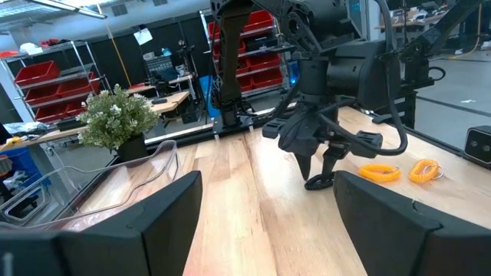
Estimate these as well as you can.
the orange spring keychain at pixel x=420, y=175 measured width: 4.5 cm
